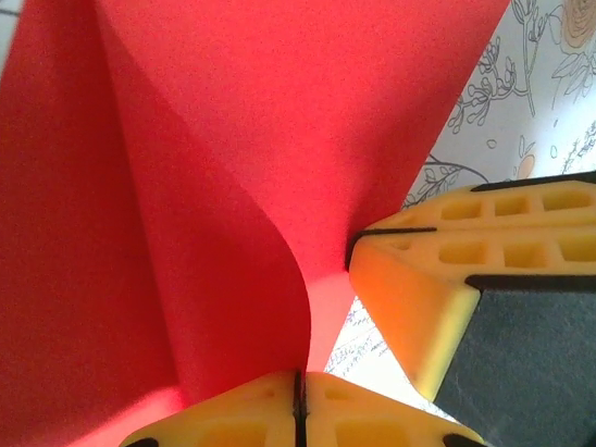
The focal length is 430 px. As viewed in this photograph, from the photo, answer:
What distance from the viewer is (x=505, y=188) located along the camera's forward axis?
0.116 meters

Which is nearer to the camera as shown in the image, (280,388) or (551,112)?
(280,388)

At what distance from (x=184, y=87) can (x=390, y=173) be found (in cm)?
6.4

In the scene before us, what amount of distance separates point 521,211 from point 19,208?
0.363 feet

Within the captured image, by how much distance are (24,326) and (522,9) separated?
157 mm

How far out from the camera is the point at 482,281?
83 millimetres

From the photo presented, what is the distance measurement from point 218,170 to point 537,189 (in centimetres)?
8.4

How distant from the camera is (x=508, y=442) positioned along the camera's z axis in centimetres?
9.5

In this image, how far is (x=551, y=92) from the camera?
16.6 cm

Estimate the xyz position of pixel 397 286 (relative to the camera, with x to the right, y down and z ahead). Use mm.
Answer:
(23, 15, 99)

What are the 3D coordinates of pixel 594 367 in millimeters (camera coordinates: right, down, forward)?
(56, 27, 79)

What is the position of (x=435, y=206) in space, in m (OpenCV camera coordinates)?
(0.038, -0.005, 0.118)

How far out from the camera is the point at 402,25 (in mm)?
101

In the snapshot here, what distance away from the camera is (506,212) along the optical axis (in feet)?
0.369

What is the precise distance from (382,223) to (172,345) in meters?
0.063

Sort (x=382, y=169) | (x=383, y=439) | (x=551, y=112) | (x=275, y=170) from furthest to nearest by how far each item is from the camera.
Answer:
(x=551, y=112) → (x=382, y=169) → (x=275, y=170) → (x=383, y=439)

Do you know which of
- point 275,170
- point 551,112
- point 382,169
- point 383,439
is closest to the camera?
point 383,439

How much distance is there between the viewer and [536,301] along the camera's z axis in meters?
0.078

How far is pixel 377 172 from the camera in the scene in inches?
4.47

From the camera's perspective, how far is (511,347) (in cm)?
8.4

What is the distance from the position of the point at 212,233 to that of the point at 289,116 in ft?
0.096

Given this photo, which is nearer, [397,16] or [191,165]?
[191,165]
